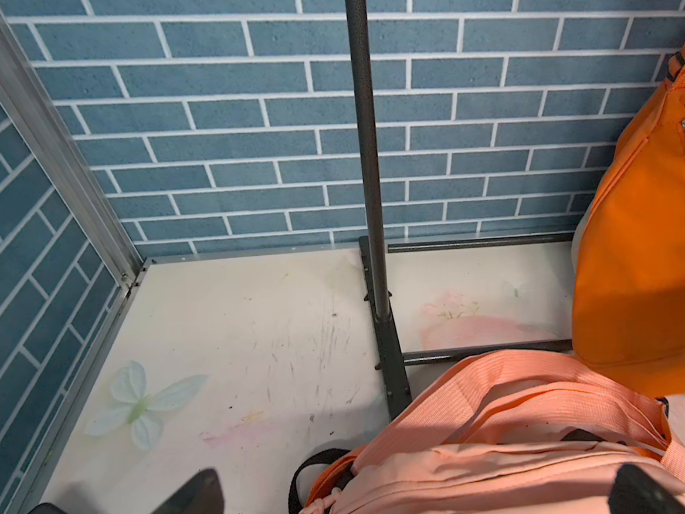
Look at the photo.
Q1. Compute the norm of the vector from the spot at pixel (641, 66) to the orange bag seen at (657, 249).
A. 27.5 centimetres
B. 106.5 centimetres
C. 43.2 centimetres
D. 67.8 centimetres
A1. A

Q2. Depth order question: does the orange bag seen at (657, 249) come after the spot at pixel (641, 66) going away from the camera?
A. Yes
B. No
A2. B

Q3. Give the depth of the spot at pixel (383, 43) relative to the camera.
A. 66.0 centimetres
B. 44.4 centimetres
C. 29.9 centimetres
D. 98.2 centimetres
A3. B

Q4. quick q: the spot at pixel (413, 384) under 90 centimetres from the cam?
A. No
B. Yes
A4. B

